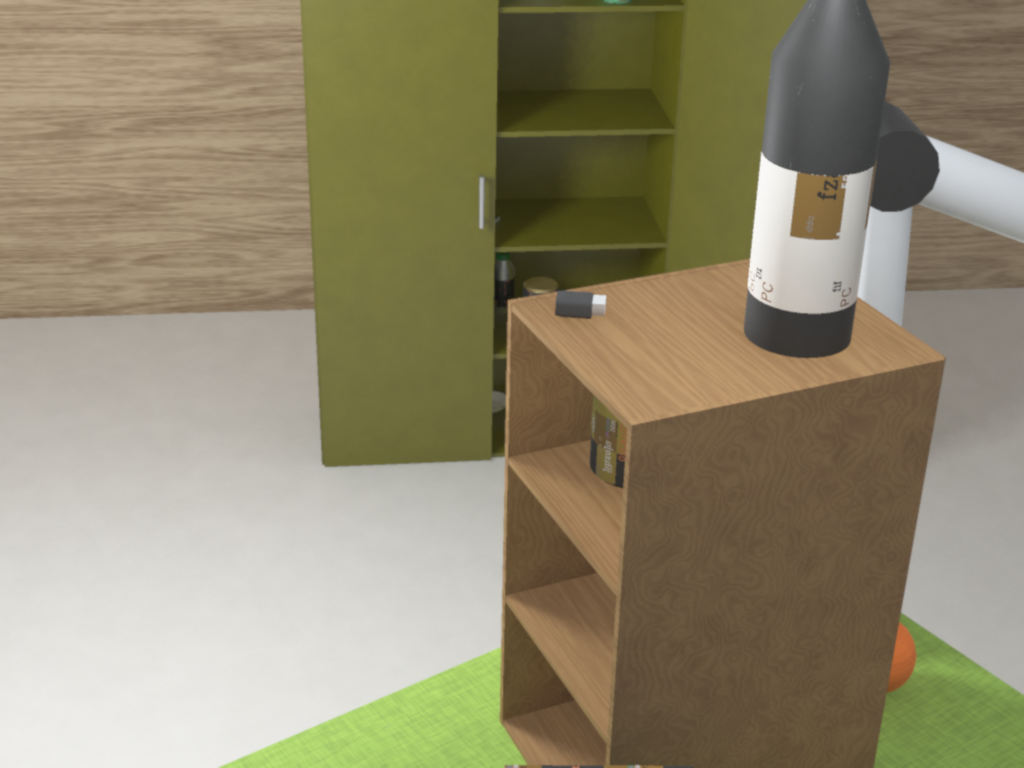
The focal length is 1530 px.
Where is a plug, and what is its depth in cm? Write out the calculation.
Pixel: (579, 304)
Endpoints: (555, 303), (605, 306)
Size in the image = √((605 − 555)² + (306 − 303)²) = 50 px
Actual size ≈ 4.2 cm
Depth = focal length × actual size ÷ size in the image = 1530 × 4.2 ÷ 50 = 128.5 cm
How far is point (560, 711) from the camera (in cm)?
153.5
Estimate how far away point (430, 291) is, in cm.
305.7
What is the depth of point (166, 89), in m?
3.582
